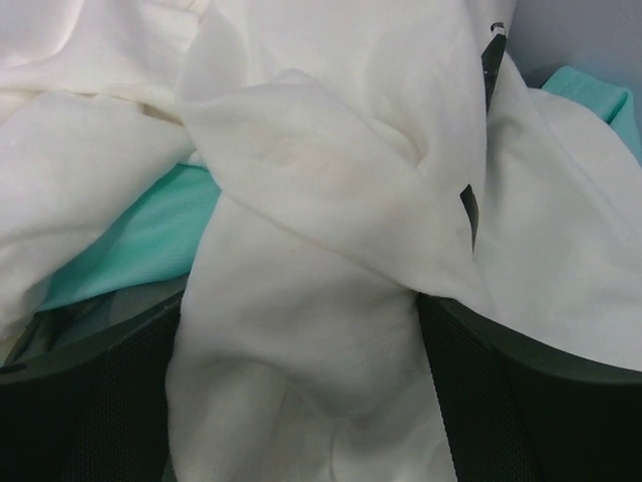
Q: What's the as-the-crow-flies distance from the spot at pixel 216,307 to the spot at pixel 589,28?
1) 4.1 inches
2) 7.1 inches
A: 2
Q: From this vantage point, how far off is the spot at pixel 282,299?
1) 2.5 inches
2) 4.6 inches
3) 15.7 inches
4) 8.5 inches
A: 2
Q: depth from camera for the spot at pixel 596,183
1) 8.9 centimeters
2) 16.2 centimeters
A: 2
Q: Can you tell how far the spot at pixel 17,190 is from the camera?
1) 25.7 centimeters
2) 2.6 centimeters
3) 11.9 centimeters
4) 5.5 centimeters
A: 3
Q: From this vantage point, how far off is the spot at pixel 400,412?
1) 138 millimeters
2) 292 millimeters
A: 1
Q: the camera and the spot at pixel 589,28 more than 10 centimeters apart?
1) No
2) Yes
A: 2
